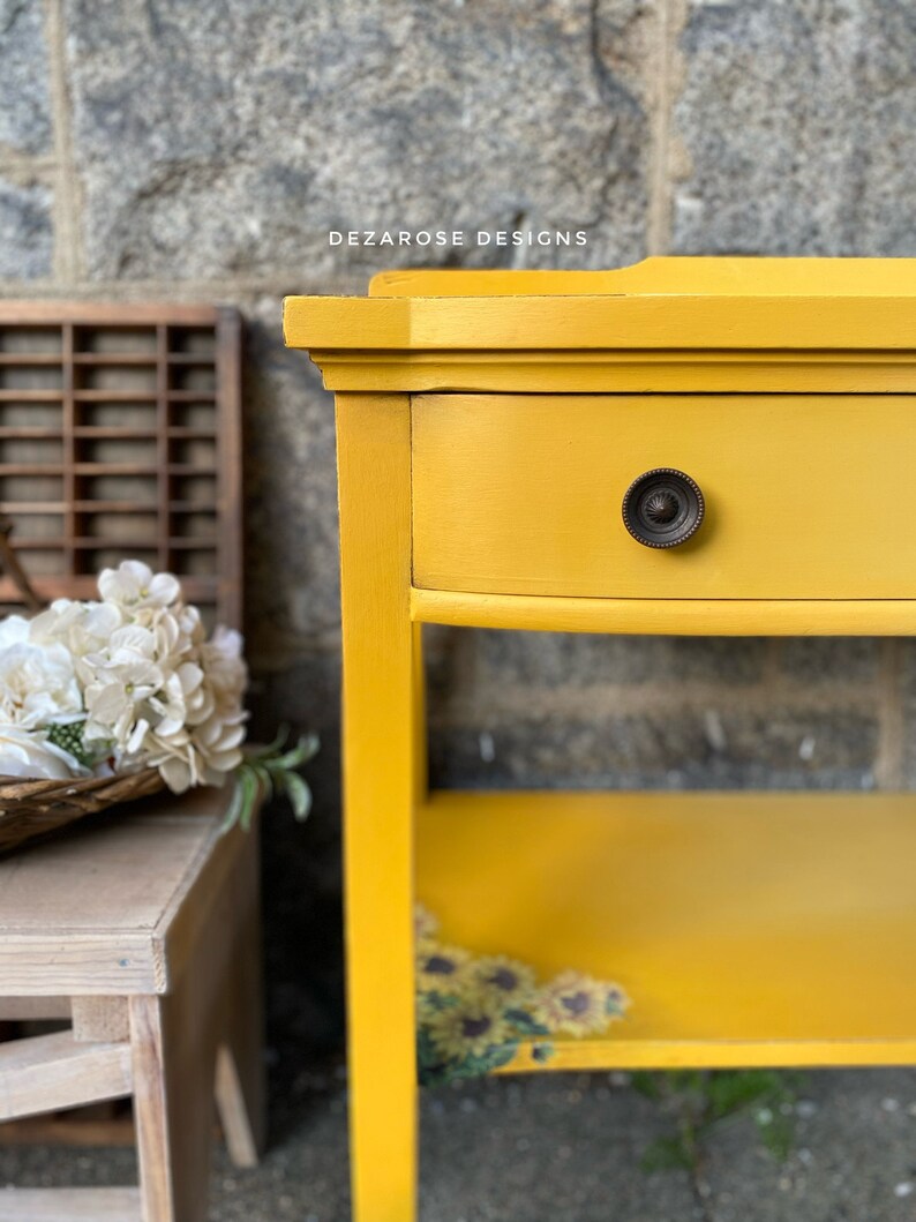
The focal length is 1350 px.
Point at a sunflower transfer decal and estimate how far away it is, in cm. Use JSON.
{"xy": [496, 1007], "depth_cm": 68.2}
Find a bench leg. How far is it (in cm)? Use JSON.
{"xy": [243, 1029], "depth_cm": 84.0}
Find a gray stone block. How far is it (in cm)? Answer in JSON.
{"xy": [659, 751], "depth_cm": 93.4}
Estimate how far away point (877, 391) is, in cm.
58.4
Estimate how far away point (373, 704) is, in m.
0.621
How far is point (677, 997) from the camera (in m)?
0.691
